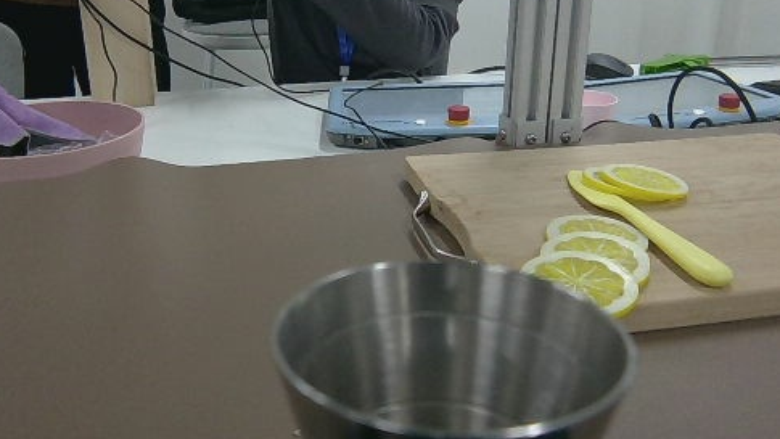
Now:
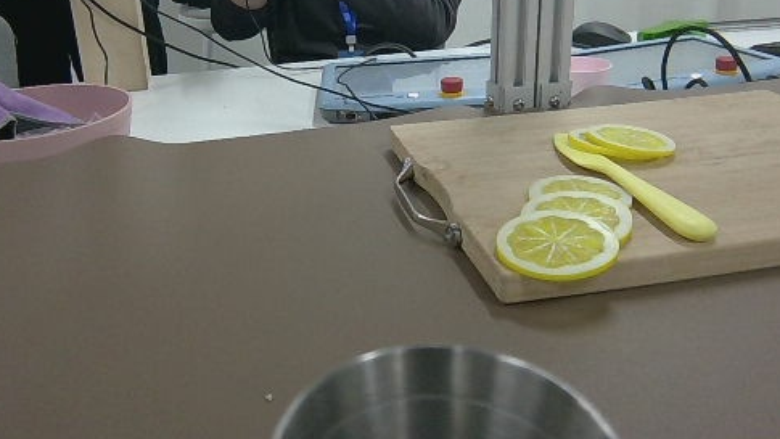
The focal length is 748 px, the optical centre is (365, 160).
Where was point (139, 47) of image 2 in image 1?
[147, 64]
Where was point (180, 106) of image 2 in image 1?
[187, 124]
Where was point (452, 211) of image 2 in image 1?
[470, 247]
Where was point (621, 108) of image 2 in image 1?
[632, 147]
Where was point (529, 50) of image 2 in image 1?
[543, 86]
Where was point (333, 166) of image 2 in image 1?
[349, 195]
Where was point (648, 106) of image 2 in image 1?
[659, 146]
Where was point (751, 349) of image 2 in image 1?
[768, 398]
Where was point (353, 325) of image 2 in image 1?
hidden
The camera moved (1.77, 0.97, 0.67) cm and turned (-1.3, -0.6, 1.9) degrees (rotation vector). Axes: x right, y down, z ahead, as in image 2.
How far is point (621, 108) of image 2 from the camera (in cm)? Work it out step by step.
Same point in image 1: (632, 147)
Lens distortion: small
With the camera's turn undone = (632, 147) rotated by (1.3, 0.6, -1.9) degrees = (640, 121)
Parallax in x = 640 − 621 = 19 px
Pixels from centre = 640 − 365 = 275 px
Depth = (focal length × move right − pixels from centre × move ahead) ÷ parallax = (748 × 1.77 − 275 × 0.67) ÷ 19 = (1323.96 − 184.25) ÷ 19 = 1139.71 ÷ 19 = 60.0 cm
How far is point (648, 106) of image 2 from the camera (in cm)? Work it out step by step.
Same point in image 1: (659, 146)
Lens distortion: small
With the camera's turn undone = (659, 146) rotated by (1.3, 0.6, -1.9) degrees = (667, 119)
Parallax in x = 667 − 648 = 19 px
Pixels from centre = 667 − 365 = 302 px
Depth = (focal length × move right − pixels from centre × move ahead) ÷ parallax = (748 × 1.77 − 302 × 0.67) ÷ 19 = (1323.96 − 202.34) ÷ 19 = 1121.62 ÷ 19 = 59.0 cm
